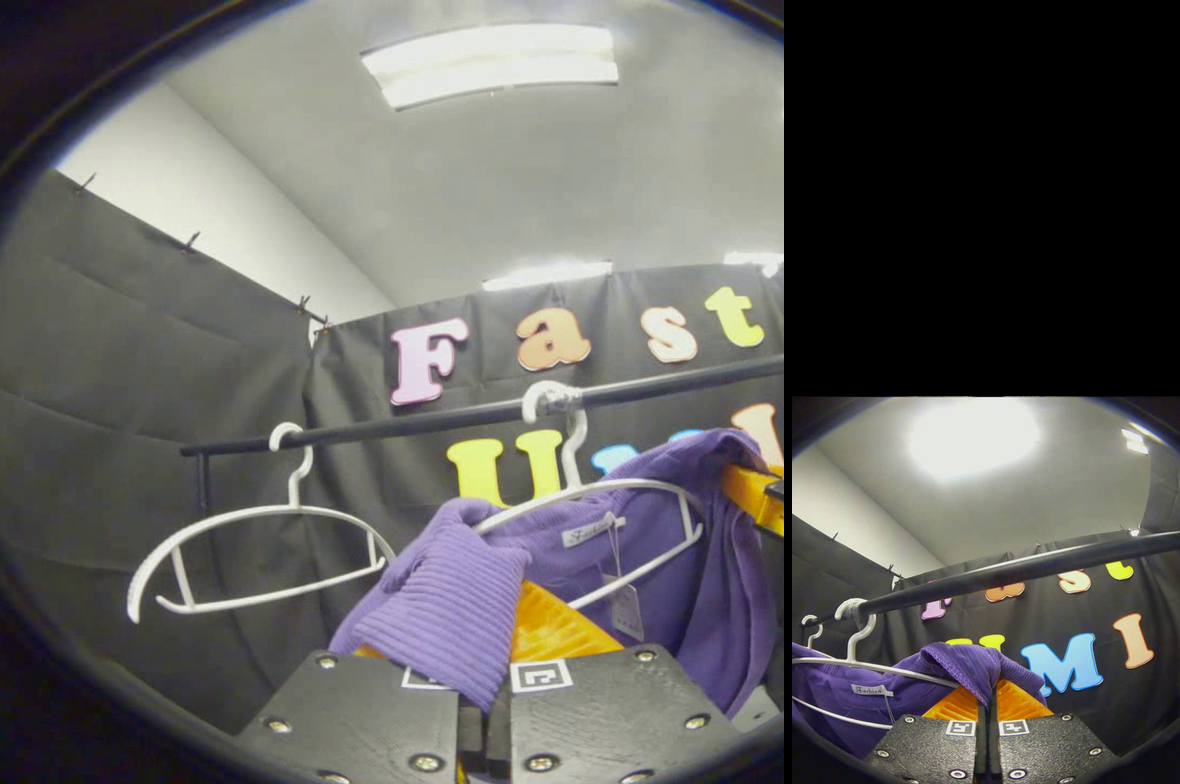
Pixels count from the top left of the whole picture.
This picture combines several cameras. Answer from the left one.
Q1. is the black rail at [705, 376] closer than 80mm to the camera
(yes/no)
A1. no

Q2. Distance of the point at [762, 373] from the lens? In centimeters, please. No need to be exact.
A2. Its depth is about 17cm.

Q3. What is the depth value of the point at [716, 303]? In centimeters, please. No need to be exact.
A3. It's 76cm away.

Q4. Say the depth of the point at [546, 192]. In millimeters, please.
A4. Roughly 1819mm.

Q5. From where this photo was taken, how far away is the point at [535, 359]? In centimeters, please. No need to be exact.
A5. Somewhere near 106cm.

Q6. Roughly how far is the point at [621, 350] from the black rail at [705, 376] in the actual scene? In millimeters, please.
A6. Approximately 866mm.

